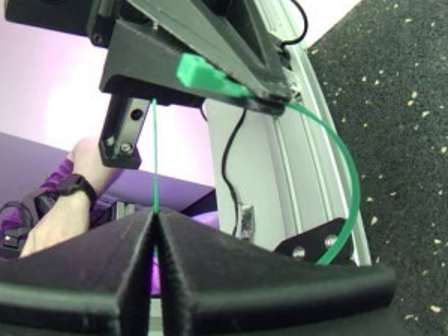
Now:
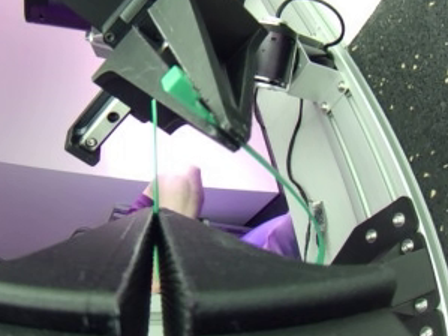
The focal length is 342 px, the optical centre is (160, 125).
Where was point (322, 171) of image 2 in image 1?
[258, 175]
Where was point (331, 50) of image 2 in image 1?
[289, 49]
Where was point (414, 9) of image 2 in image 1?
[387, 23]
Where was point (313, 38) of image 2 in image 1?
[273, 33]
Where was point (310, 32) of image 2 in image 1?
[271, 27]
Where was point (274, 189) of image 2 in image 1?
[212, 184]
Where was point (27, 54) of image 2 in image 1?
out of view
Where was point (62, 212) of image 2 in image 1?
out of view
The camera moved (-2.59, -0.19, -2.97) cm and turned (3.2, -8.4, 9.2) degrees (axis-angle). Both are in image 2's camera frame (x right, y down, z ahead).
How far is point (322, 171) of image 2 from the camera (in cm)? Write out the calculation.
Match in image 1: (258, 175)
Lens distortion: too large to triangulate
Estimated depth ≈ 44.1 cm
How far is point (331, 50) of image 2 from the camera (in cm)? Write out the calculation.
Match in image 1: (289, 49)
Lens distortion: too large to triangulate
Estimated depth ≈ 40.5 cm
